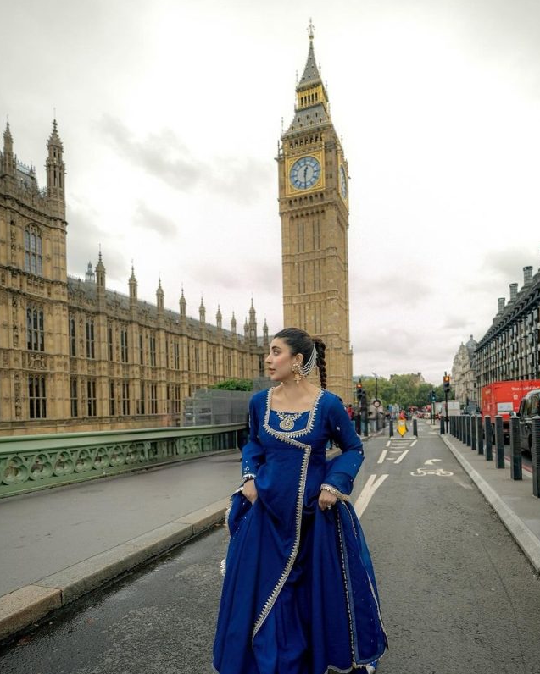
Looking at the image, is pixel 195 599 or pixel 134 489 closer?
pixel 195 599

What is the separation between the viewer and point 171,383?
46900mm

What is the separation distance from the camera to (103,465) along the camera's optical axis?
30.6ft

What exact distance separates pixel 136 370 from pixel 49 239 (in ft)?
43.9

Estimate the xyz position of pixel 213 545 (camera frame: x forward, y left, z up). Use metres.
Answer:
(4.99, 0.67, -2.48)

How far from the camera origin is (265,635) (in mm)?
1997

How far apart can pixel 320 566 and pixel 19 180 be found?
121ft

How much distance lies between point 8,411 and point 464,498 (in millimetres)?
28863

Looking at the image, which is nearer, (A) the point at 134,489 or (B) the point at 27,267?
(A) the point at 134,489

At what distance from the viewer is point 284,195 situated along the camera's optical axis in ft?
229

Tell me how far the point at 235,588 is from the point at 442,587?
250cm

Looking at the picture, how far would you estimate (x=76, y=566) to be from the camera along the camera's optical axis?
401 centimetres

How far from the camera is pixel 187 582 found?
12.9 feet

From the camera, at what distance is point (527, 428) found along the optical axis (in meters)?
10.8

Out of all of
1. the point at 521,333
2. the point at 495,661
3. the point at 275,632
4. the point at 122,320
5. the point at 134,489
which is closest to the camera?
the point at 275,632

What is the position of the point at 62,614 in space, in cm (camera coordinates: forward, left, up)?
(335, 164, -221)

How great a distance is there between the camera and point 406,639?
9.12 feet

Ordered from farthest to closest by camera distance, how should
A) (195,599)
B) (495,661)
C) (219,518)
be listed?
(219,518) → (195,599) → (495,661)

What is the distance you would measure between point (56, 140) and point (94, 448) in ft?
108

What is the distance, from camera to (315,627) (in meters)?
2.08

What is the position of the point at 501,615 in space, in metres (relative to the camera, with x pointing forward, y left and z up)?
(3.08, -1.76, -2.13)

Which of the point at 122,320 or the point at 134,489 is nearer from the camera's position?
the point at 134,489

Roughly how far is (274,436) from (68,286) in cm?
3728
